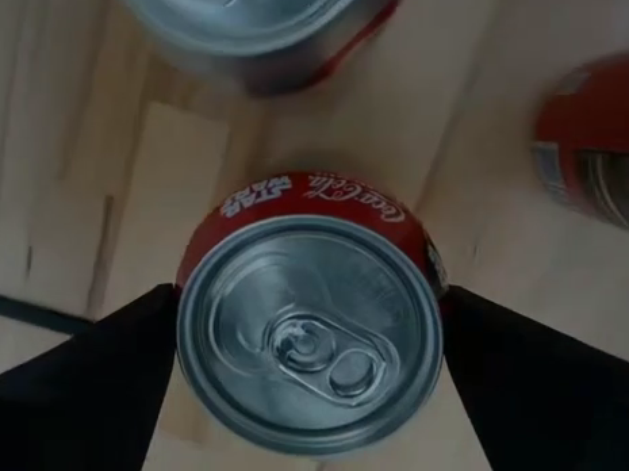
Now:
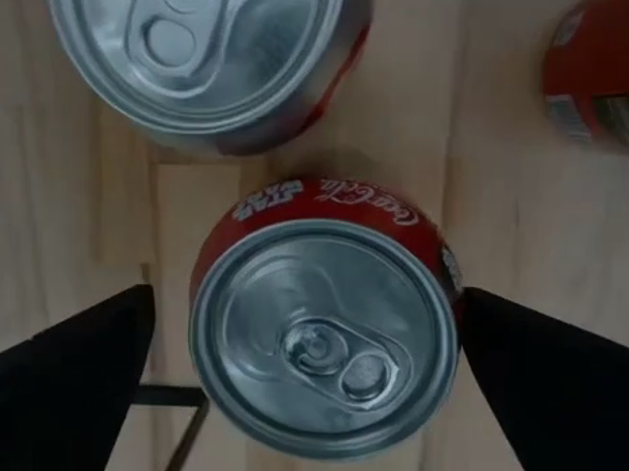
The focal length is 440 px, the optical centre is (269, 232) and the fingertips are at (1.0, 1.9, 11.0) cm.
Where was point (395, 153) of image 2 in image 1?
[382, 160]
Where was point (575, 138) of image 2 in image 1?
[550, 188]
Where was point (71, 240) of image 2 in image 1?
[40, 156]
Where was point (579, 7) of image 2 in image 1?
[586, 66]
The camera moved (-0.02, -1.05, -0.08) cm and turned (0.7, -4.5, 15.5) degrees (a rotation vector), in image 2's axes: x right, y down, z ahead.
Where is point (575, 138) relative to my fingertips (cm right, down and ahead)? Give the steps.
Match in image 1: (550, 188)
Lens distortion: small
With the camera's turn undone = (550, 188) rotated by (-0.7, 4.5, -15.5) degrees = (577, 109)
Parallax in y = 109 − 138 = -29 px
Pixels from centre = 109 − 232 = -123 px
Depth = (focal length × move down − pixels from centre × move ahead) ÷ parallax = (440 × (-1.05) − (-123) × (-0.08)) ÷ (-29) = (-462 − 9.84) ÷ (-29) = -471.84 ÷ (-29) = 16.3 cm
Right of the camera ≈ 11.5 cm
Down from the camera ≈ -3.5 cm
Offset = (right, down, depth) − fingertips = (11.5, -3.5, 16.3) − (1.0, 1.9, 11.0) = (10.5, -5.4, 5.3) cm
Would the fingertips close on that exact spot? no
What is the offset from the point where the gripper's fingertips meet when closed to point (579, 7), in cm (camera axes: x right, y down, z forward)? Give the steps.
Match in image 1: (586, 66)
Lens distortion: small
With the camera's turn undone = (586, 66) rotated by (-0.7, 4.5, -15.5) degrees = (579, -25)
Parallax in y = -25 − 7 = -32 px
Pixels from centre = -25 − 232 = -257 px
Depth = (focal length × move down − pixels from centre × move ahead) ÷ parallax = (440 × (-1.05) − (-257) × (-0.08)) ÷ (-32) = (-462 − 20.56) ÷ (-32) = -482.56 ÷ (-32) = 15.1 cm
Right of the camera ≈ 10.8 cm
Down from the camera ≈ -7.8 cm
Offset = (right, down, depth) − fingertips = (10.8, -7.8, 15.1) − (1.0, 1.9, 11.0) = (9.8, -9.7, 4.1) cm
Would the fingertips close on that exact spot? no
